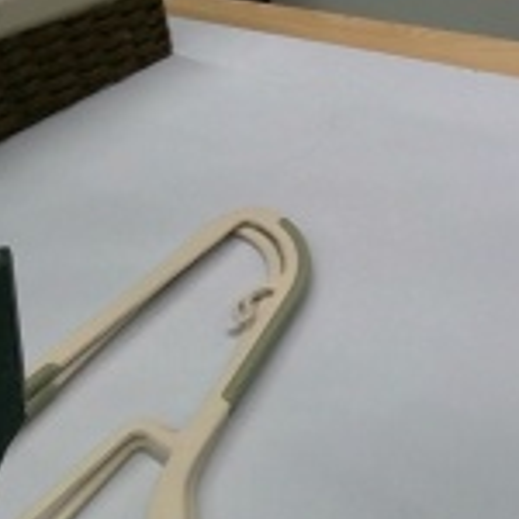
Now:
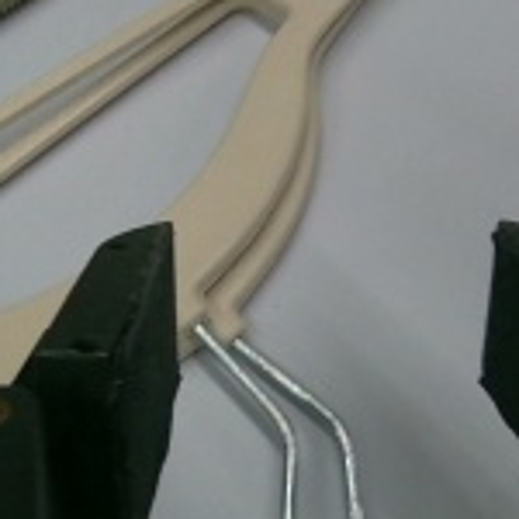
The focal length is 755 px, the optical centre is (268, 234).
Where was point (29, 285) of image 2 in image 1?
out of view
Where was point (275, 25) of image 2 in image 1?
[163, 460]
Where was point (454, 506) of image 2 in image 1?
out of view
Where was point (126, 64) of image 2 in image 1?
[58, 510]
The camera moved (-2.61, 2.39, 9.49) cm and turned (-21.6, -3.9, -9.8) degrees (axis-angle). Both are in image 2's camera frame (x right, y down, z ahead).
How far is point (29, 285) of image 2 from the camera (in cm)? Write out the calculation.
Same point in image 1: out of view, so can't triangulate
Depth by eye ≈ 15.8 cm
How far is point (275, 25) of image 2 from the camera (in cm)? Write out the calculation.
Same point in image 1: (163, 460)
Lens distortion: small
Without the rotation = (163, 460) rotated by (21.6, 3.9, 9.8) degrees = (207, 154)
Shift in y = 154 − 25 = 129 px
Pixels from centre = 154 − 234 = -80 px
Depth = (focal length × move down − pixels from centre × move ahead) / shift = (755 × 2.39 − (-80) × 9.49) / 129 = (1804.45 − (-759.2)) / 129 = 2563.65 / 129 = 19.9 cm
